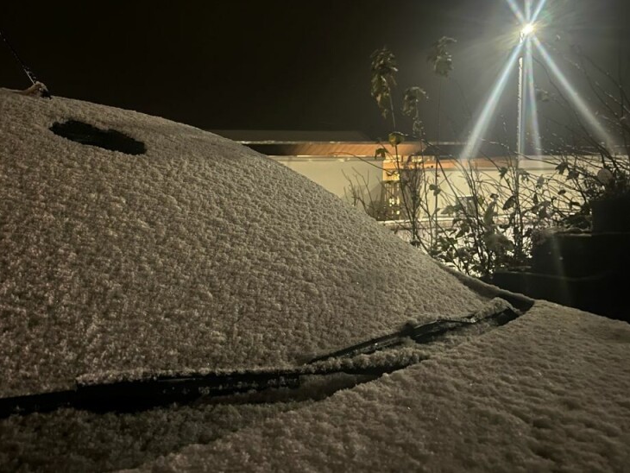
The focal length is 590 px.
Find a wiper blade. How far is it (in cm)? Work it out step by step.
Pixel: (419, 333)
Endpoints: (307, 362), (519, 312)
Size in pixels = sqrt((519 - 307)**2 + (362 - 312)**2) = 218 px
Real size ~ 44.0 cm
Depth = focal length * real size / size in pixels = 590 * 44.0 / 218 = 119.1 cm
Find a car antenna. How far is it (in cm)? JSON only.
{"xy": [25, 68], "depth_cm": 170.6}
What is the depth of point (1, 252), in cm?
103.2
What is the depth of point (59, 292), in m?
1.01
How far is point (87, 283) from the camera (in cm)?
103.6
